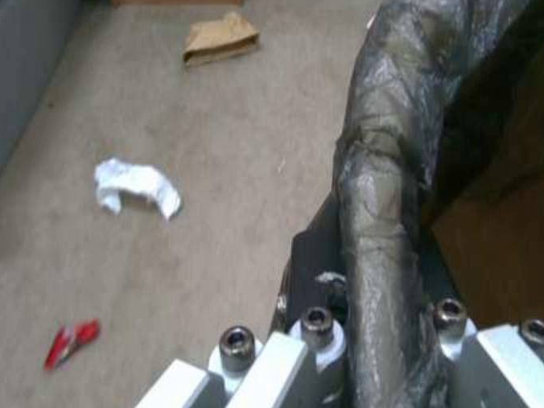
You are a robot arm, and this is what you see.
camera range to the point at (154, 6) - 47.9 in.
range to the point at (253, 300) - 24.3 in.
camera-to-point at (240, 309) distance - 23.8 in.
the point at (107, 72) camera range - 39.7 in.
